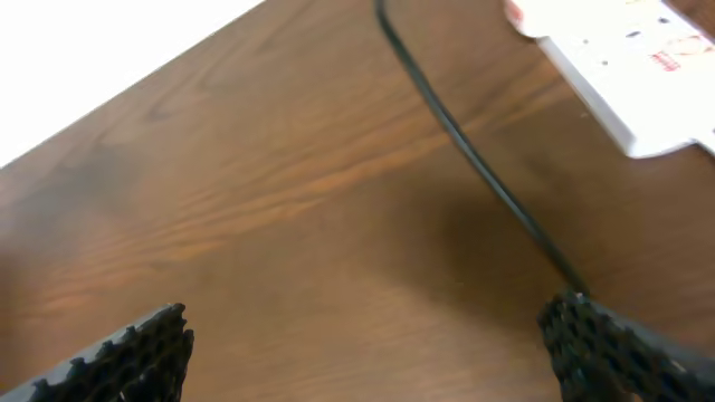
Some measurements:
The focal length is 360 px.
| the white adapter forward offset from the gripper tips along the approach axis | 16.2 cm |
| left/right shift for the white adapter | Right by 16.6 cm |
| the white adapter vertical offset from gripper line, end-effector frame | Up by 6.1 cm |
